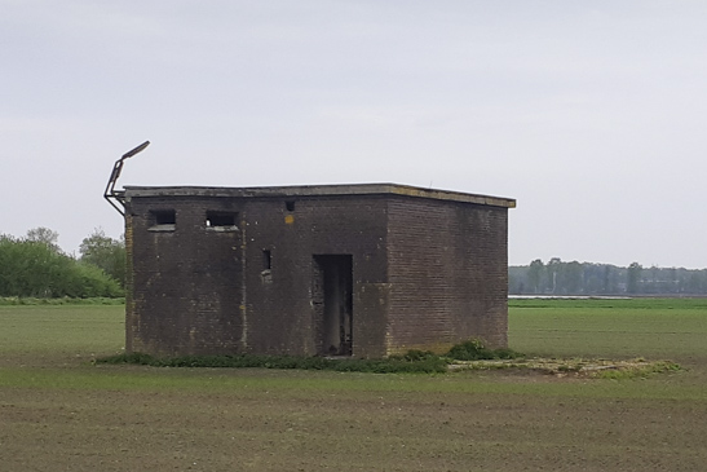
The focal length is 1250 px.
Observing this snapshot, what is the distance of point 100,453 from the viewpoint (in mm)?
16163

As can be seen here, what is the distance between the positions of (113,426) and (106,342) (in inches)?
1084

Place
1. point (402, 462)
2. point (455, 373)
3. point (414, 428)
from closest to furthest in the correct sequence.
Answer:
point (402, 462), point (414, 428), point (455, 373)

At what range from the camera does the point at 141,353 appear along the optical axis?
32659 millimetres

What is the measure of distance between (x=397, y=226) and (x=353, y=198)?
1.29 meters

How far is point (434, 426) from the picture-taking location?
18.8m

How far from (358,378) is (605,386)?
18.0 ft

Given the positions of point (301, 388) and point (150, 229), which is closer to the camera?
point (301, 388)

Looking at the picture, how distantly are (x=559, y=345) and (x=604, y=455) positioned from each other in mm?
27173

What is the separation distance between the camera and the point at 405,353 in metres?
30.9

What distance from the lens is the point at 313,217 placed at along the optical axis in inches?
1226

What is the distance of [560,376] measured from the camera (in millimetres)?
28320

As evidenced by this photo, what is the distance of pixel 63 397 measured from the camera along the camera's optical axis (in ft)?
76.2

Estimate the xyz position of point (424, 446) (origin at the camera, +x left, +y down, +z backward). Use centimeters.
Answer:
(-95, 283, -1662)

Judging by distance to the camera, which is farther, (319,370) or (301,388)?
(319,370)

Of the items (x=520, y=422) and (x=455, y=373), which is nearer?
(x=520, y=422)

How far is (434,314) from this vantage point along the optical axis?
105 ft

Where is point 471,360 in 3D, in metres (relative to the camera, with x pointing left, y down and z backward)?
(-3.01, 3.17, -31.70)

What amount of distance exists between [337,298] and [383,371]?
12.7 ft

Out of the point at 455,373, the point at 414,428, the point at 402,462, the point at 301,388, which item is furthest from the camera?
the point at 455,373

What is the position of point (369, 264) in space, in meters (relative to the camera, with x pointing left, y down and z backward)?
(-0.38, 0.70, -30.62)

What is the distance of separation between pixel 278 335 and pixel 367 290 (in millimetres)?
2652

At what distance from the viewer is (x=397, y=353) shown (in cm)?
3073
